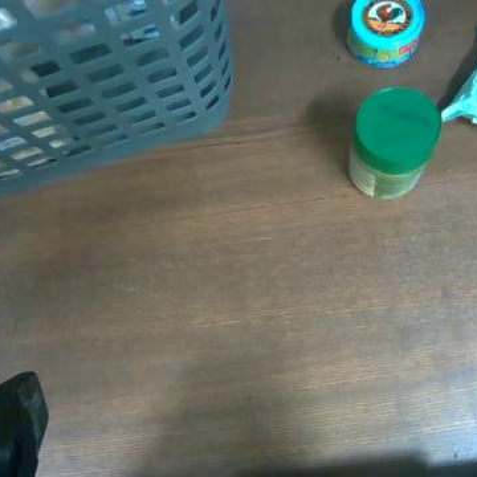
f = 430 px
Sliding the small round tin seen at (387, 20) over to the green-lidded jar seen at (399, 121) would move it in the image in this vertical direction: down.
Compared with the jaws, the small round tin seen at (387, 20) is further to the right in the image.
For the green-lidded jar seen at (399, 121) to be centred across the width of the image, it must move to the left.
